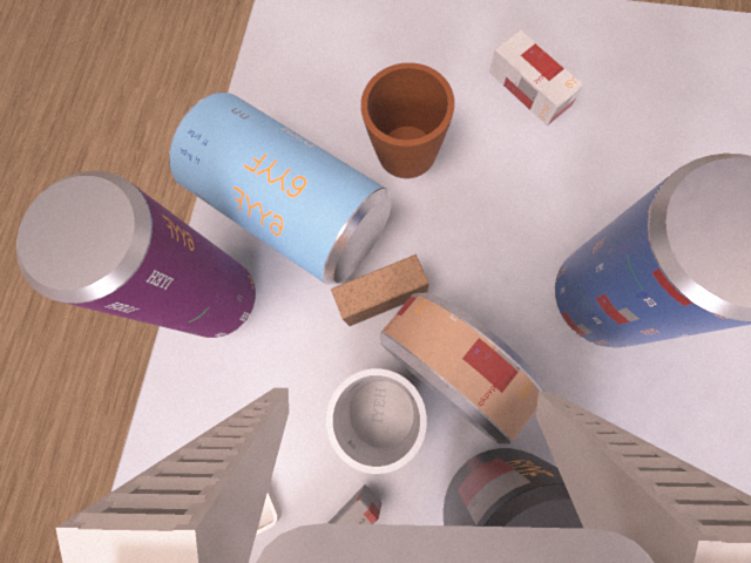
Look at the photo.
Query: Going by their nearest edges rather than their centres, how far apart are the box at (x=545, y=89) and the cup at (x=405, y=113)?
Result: 59 mm
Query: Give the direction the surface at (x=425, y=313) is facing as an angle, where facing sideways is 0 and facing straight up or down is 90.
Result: 47 deg
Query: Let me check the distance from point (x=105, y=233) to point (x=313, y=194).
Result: 103 mm
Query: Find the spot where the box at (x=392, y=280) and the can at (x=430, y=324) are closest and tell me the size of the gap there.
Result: 5 mm
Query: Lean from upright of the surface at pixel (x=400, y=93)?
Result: 7 deg
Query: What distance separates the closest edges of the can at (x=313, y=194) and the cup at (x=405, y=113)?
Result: 19 mm
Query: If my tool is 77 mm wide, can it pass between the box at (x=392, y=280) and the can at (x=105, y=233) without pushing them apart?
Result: no
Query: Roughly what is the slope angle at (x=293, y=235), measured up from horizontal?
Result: 44 deg
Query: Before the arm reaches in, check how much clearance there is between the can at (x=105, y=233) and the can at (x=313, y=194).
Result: 18 mm
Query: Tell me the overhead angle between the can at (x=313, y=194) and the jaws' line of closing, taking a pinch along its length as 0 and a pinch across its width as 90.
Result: 34 deg
